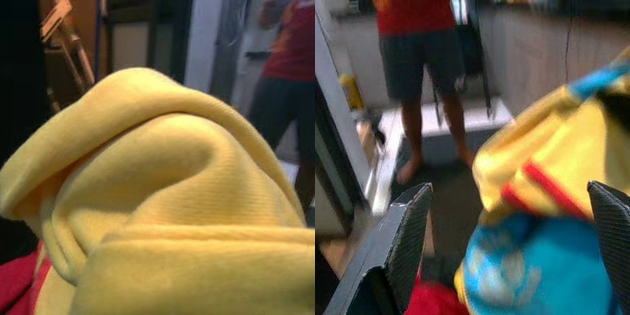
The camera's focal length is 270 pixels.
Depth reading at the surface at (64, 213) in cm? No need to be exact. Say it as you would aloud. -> seven centimetres
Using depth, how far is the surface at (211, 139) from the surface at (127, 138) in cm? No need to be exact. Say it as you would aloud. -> two centimetres
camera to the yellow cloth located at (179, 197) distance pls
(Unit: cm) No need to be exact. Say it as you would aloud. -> six centimetres
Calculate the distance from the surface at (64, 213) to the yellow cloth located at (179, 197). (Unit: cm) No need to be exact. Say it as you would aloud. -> three centimetres
